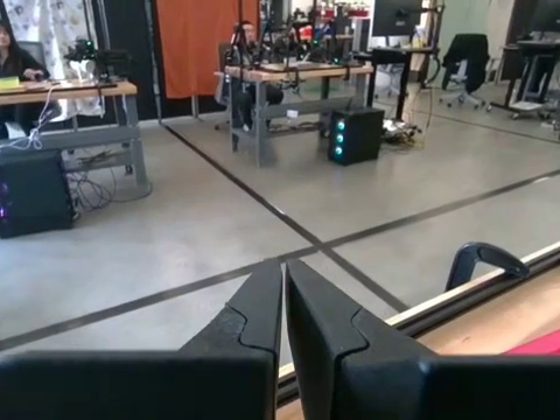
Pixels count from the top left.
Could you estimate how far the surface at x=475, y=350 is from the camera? Looks like 0.50 meters.
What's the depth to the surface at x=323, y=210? It's roughly 3.01 meters from the lens.
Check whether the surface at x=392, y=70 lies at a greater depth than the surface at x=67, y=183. Yes
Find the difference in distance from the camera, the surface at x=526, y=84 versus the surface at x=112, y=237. About 3.16 meters further away.
